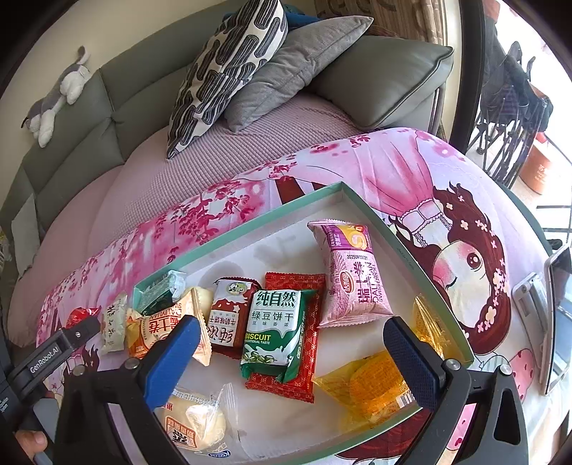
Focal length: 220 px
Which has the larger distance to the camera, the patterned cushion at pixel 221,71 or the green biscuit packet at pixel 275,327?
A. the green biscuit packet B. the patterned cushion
B. the patterned cushion
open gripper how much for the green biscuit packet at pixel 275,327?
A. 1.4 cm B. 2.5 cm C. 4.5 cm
C. 4.5 cm
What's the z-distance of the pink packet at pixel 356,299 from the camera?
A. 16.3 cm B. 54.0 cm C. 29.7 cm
A. 16.3 cm
